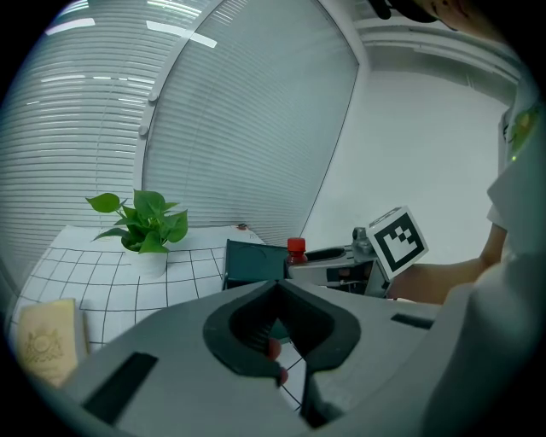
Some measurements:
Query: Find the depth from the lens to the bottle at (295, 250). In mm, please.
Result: 205 millimeters.
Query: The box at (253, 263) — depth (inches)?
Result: 12.5 inches.
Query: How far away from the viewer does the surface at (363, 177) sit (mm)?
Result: 770 millimeters.
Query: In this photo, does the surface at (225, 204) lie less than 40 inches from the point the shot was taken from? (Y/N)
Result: Y.
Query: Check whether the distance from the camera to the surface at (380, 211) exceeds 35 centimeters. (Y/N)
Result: Y.
